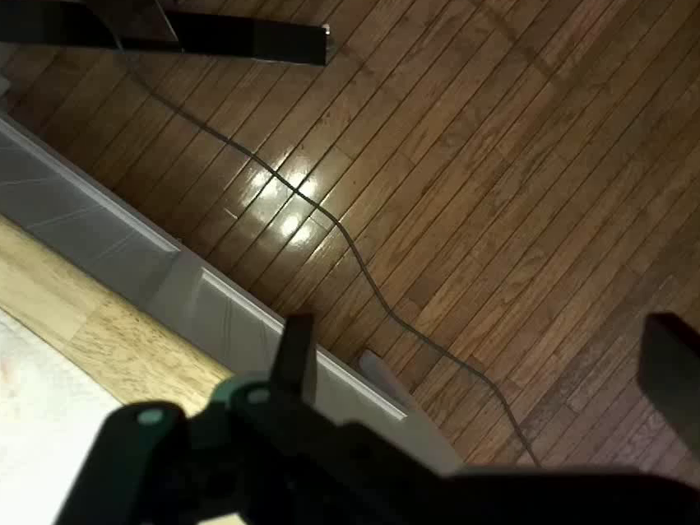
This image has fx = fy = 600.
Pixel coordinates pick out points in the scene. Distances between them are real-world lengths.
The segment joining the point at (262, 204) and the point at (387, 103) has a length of 36 cm.
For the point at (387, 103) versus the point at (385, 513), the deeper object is the point at (387, 103).
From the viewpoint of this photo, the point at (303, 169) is 134 cm away.
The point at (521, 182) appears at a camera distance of 145 cm.
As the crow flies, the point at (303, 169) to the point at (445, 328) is 52 cm.
